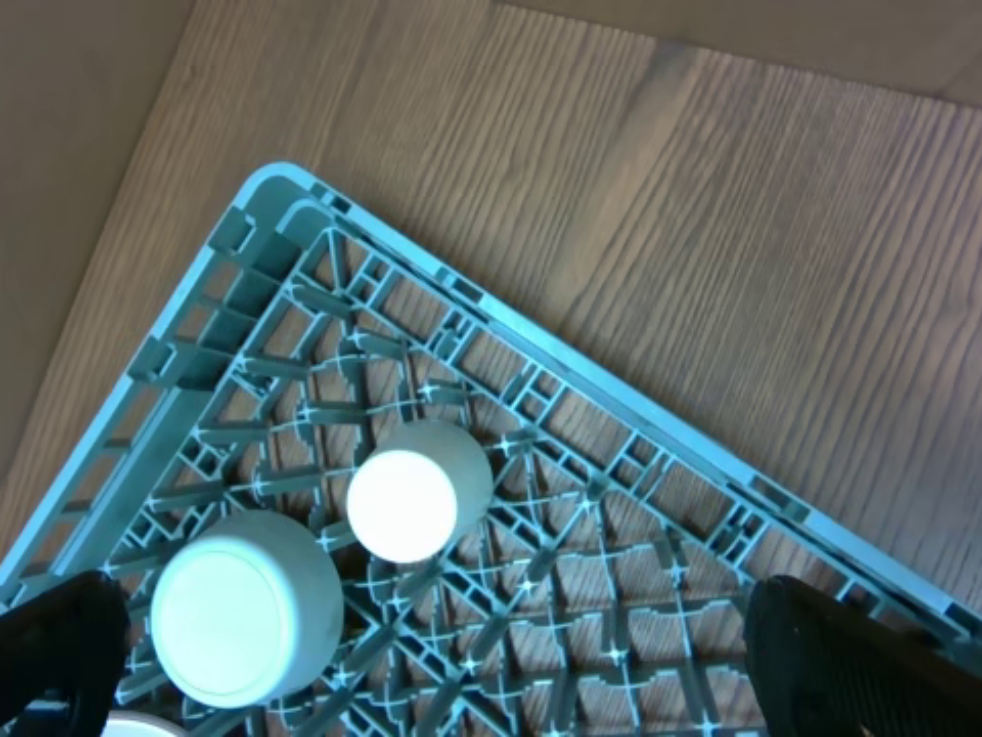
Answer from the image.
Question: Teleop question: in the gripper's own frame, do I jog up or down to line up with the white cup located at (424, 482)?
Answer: Down.

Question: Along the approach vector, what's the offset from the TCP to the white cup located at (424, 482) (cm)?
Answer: 20.5 cm.

